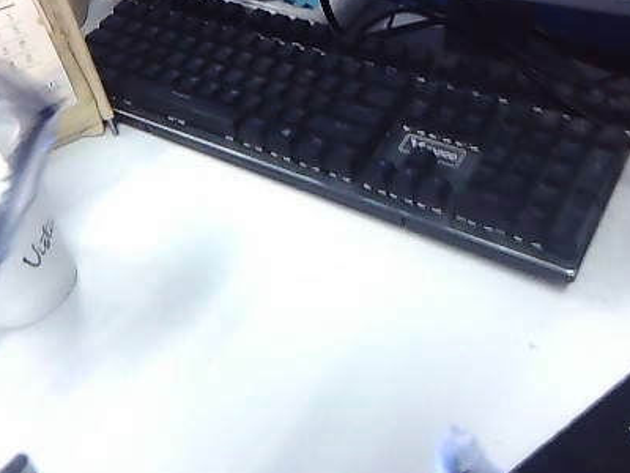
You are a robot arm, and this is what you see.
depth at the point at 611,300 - 43.0 centimeters
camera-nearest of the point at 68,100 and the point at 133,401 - the point at 133,401
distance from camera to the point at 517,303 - 43.3 centimeters
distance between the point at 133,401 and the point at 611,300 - 28.3 centimeters
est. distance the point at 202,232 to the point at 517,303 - 20.8 centimeters
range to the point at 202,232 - 48.6 centimeters
